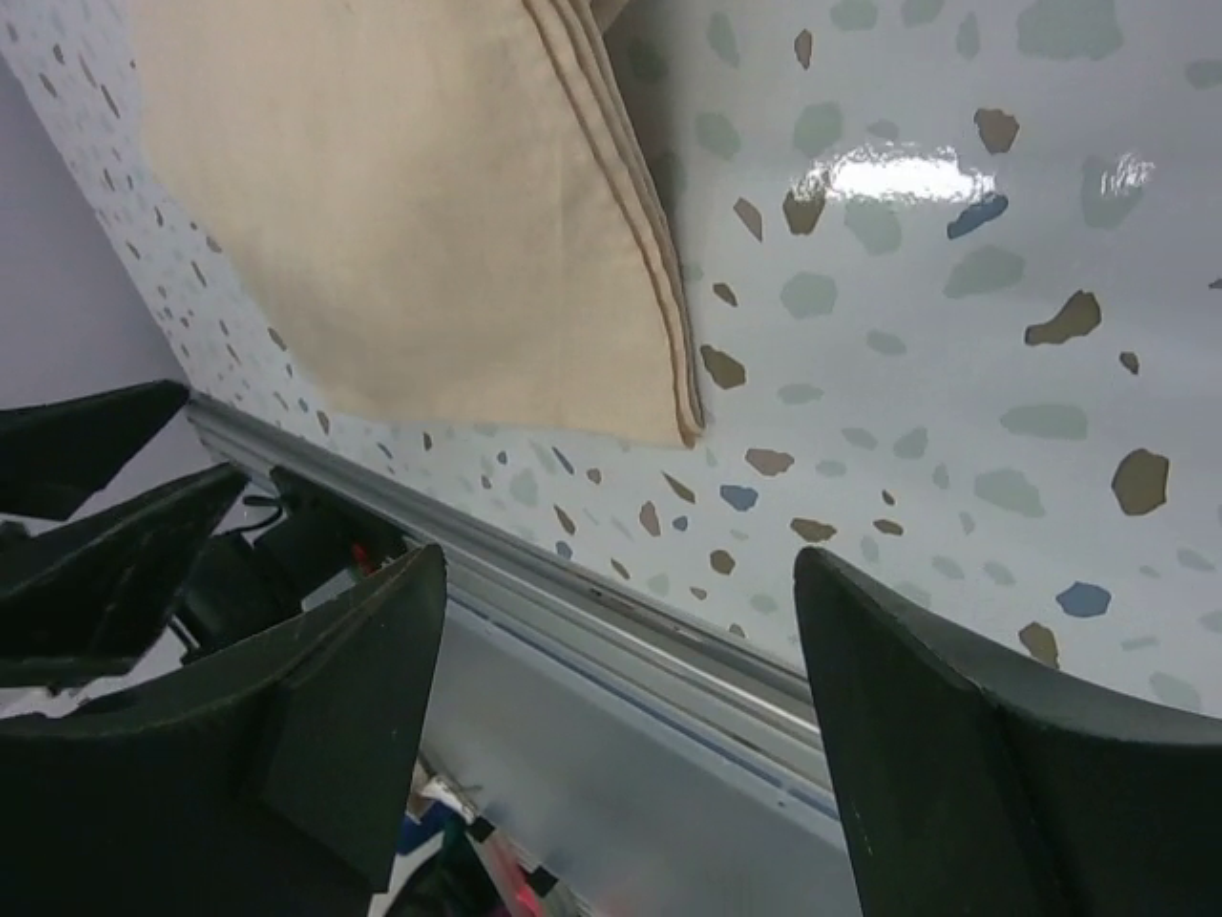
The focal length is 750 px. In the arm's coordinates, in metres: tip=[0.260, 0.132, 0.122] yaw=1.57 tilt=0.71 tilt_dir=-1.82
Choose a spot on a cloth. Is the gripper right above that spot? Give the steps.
Cloth: at (417, 180)
Going straight down, the gripper lands at: (879, 330)
Gap right in the picture ≈ -0.126 m
Gap up in the picture ≈ 0.031 m
Picture right, in the arm's axes = (cos(yaw), sin(yaw)) = (cos(1.57), sin(1.57)) = (0.001, 1.000)
Picture up, in the arm's axes = (-sin(yaw), cos(yaw)) = (-1.000, 0.001)
Move = gap right × picture right + gap up × picture up = -0.126 × (0.001, 1.000) + 0.031 × (-1.000, 0.001) = (-0.031, -0.126) m
New position = tip + move = (0.260, 0.132) + (-0.031, -0.126) = (0.229, 0.006) m
Length of the move = √((-0.031)² + (-0.126)²) = 0.130 m
Lined up (within 0.02 m)? 0.130 ≥ 0.02, so no
